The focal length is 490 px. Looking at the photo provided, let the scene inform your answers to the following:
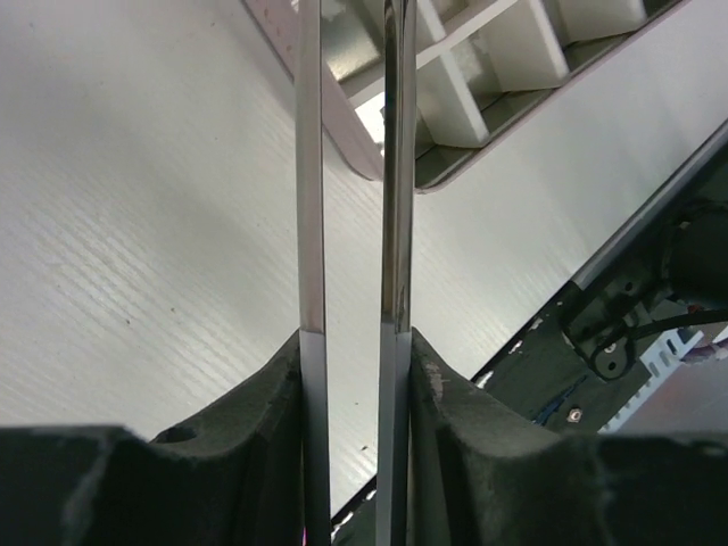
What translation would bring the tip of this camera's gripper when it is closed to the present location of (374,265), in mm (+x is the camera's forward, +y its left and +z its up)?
(113, -8, 23)

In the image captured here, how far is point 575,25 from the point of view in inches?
9.50

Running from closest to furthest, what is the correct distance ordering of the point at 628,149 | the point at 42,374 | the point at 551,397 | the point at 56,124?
the point at 56,124 < the point at 42,374 < the point at 628,149 < the point at 551,397

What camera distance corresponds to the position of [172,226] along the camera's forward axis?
224mm

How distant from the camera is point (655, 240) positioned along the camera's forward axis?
0.314m

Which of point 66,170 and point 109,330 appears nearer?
point 66,170

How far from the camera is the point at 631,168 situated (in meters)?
0.302

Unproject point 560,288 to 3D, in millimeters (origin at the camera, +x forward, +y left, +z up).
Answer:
(309, -123, -10)

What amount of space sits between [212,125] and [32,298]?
0.358ft

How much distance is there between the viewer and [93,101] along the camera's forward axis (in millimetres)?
200

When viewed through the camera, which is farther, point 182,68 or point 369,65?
point 369,65

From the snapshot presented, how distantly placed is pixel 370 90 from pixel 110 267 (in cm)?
13.8

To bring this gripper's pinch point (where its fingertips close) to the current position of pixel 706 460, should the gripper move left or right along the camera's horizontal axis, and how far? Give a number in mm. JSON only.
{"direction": "right", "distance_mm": 25}

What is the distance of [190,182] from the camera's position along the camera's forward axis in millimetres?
221

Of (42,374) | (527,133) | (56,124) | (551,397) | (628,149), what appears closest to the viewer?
(56,124)

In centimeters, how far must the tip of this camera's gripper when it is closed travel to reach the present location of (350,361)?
12.9

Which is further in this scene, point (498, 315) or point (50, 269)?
point (498, 315)

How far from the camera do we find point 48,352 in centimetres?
22.2

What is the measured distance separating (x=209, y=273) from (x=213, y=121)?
0.070 m

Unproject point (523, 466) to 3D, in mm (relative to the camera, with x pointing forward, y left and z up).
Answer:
(41, -13, -16)

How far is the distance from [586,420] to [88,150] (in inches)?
13.49

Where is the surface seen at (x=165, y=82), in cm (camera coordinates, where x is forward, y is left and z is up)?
(20.7, 8.4, 8.0)

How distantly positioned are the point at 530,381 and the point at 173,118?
0.853 feet

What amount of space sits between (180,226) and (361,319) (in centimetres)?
10.5

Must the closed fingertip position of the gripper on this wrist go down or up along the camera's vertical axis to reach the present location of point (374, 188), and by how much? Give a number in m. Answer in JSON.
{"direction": "up", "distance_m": 0.062}

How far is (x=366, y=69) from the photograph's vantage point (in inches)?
8.95

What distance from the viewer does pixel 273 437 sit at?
0.235 feet
